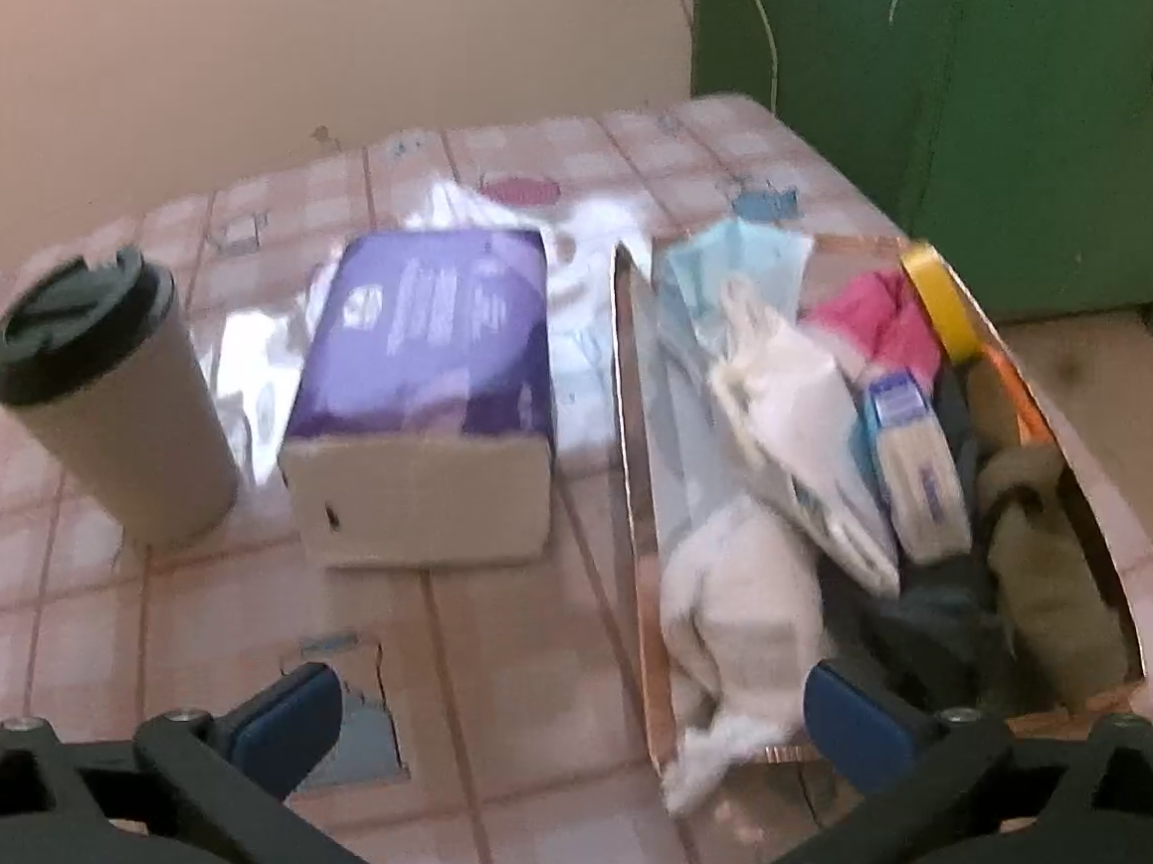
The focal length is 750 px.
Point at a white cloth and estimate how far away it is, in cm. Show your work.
Location: (738, 605)
Edge pixels: (670, 657), (822, 654)
Span in the image = sqrt((822 - 670)^2 + (657 - 654)^2) = 152 px
Actual span ≈ 5.1 cm
Depth = focal length * actual span / span in the image = 750 * 5.1 / 152 = 25.2 cm
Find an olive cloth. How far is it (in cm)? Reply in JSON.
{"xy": [1052, 590], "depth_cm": 23.1}
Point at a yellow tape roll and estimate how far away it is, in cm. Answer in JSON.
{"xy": [941, 299], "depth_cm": 29.1}
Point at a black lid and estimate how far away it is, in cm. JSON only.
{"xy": [81, 329], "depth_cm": 21.8}
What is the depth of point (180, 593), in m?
0.30
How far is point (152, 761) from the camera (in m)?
0.08
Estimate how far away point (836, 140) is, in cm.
82.1
